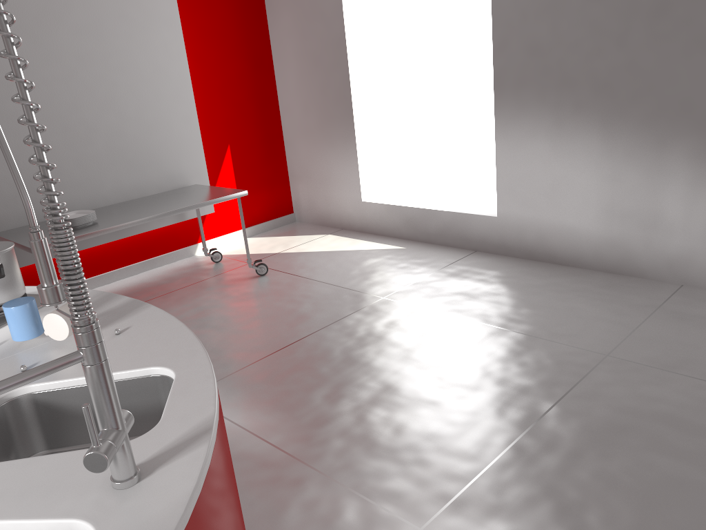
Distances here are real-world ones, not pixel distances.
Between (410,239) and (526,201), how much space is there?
3.89 ft

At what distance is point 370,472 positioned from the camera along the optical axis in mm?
2386

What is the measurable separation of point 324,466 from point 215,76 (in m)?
4.00

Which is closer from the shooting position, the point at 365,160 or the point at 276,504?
the point at 276,504

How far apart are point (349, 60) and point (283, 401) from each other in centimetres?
326

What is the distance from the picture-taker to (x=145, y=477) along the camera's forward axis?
1061mm

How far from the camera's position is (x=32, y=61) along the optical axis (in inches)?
160

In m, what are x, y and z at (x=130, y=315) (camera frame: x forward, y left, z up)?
(1.81, 0.66, -0.15)

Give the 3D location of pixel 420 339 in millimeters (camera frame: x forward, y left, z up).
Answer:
(3433, -381, -420)

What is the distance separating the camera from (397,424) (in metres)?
2.67

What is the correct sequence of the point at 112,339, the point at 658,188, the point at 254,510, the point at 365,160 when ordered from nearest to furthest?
the point at 112,339 < the point at 254,510 < the point at 658,188 < the point at 365,160

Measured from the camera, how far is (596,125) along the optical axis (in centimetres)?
386

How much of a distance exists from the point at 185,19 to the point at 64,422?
4435 mm

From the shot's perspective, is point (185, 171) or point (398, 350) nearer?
point (398, 350)

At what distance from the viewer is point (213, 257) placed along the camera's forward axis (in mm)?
5186

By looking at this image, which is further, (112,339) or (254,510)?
(254,510)

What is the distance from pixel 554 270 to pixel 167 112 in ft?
10.4

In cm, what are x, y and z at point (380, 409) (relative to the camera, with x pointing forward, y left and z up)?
(280, -13, -66)

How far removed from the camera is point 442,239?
197 inches

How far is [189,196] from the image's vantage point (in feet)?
15.0

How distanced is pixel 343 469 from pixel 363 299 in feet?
5.80

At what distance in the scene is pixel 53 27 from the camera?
413cm

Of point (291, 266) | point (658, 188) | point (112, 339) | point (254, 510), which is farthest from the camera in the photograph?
point (291, 266)
